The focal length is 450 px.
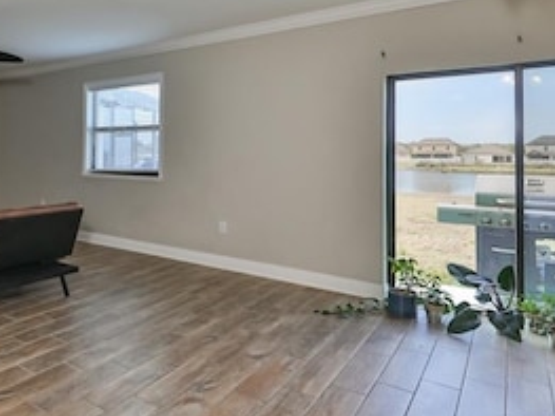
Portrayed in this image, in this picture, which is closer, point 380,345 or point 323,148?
point 380,345

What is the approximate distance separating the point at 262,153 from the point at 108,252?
245 cm

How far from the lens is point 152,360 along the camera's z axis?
2930 mm

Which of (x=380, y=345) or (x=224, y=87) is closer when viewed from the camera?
(x=380, y=345)

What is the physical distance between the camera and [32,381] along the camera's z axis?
2494 mm

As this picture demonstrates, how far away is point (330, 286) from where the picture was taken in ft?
15.3

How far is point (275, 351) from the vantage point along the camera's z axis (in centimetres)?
325

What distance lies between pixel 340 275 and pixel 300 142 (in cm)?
130

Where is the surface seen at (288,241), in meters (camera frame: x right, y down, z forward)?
(0.01, 0.28, 4.80)

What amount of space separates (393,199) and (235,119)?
5.80 feet

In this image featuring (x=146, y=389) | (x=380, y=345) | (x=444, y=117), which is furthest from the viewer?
(x=444, y=117)

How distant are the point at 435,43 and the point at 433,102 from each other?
52 cm

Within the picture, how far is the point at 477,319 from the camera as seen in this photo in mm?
3870

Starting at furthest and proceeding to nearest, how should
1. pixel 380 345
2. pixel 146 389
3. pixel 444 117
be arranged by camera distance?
pixel 444 117, pixel 380 345, pixel 146 389

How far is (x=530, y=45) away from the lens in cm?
382

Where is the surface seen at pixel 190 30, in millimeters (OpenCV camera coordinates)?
(-1001, -2009, 4687)

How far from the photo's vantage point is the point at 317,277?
4697 millimetres

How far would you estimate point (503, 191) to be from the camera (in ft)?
13.6

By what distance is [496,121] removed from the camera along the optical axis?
411 cm

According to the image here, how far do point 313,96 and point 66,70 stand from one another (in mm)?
3901

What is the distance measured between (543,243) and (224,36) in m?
3.38

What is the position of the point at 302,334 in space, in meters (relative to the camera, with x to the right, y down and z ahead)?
(0.10, 0.86, 3.57)

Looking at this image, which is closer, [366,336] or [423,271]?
[366,336]
